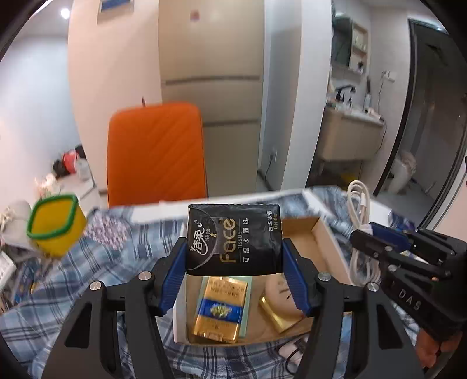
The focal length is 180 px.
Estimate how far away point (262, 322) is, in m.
0.192
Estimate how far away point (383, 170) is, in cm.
136.8
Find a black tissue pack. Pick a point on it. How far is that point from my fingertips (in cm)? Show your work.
Where the fingertips would meet: at (232, 241), depth ≈ 13.1 cm
Black tissue pack: at (232, 240), depth ≈ 10.9 cm
Ahead = object depth − fingertip depth = 10.9 − 13.1 = -2.2 cm
Right of the fingertips ≈ 0.0 cm
Down from the fingertips ≈ -0.7 cm
Distance = √(ahead² + right² + down²) = √((-2.2)² + 0.0² + (-0.7)²) = 2.3 cm
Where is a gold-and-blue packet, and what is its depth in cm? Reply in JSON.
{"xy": [222, 303], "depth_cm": 19.1}
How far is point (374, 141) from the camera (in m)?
1.237
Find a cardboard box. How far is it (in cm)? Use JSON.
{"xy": [312, 237], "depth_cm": 30.3}
